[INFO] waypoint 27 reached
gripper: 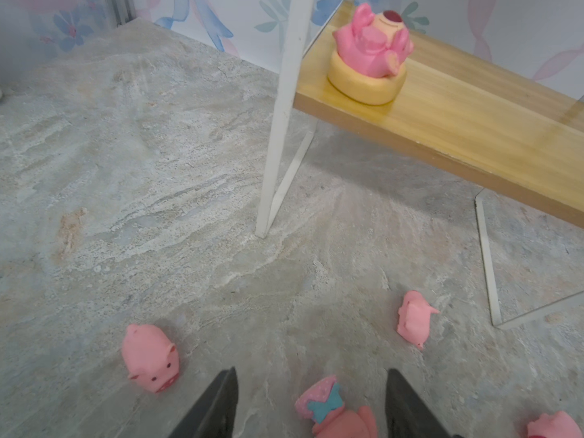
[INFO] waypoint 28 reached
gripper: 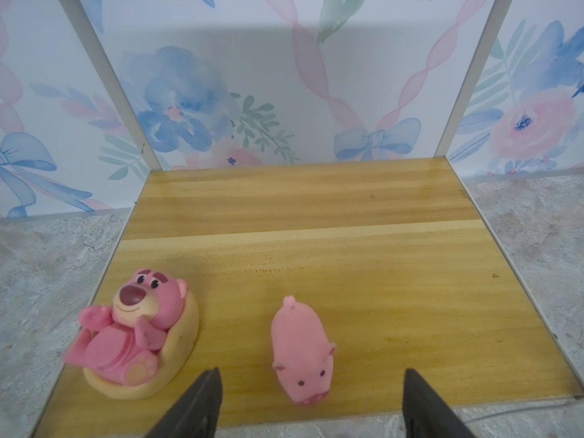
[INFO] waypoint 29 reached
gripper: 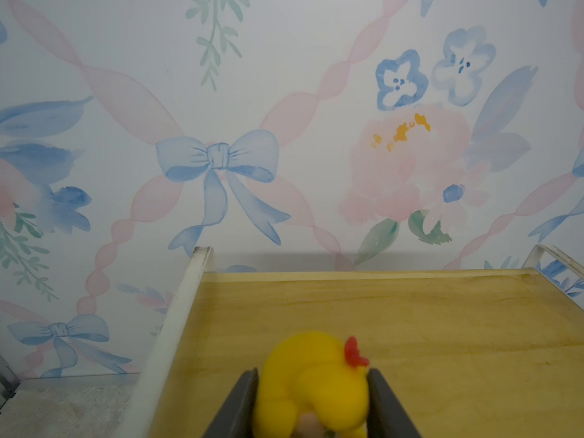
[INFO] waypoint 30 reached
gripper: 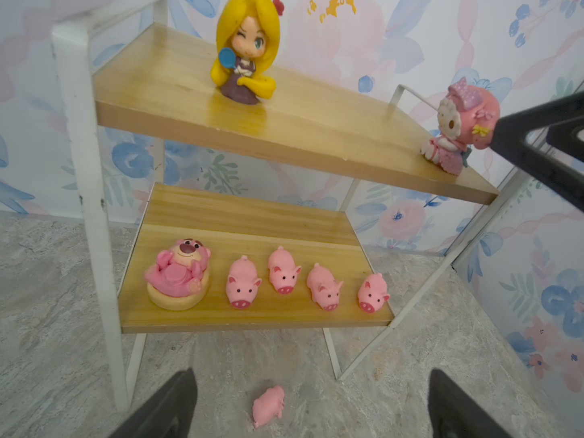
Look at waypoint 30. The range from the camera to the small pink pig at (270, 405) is 336 millimetres.
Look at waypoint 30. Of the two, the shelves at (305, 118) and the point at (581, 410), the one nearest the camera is the shelves at (305, 118).
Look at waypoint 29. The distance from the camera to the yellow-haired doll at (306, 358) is 79 millimetres.
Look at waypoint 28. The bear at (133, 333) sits 140 millimetres from the camera.
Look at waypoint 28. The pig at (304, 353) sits 134 millimetres from the camera.
